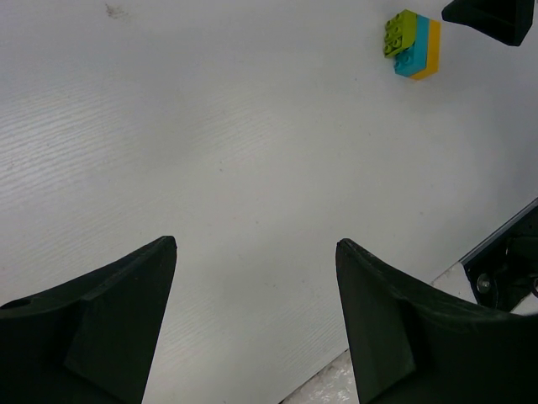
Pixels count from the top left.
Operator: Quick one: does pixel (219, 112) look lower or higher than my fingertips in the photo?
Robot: Higher
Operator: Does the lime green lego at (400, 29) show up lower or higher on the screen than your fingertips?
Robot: Higher
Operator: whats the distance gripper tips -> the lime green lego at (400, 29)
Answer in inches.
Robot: Approx. 14.7 inches
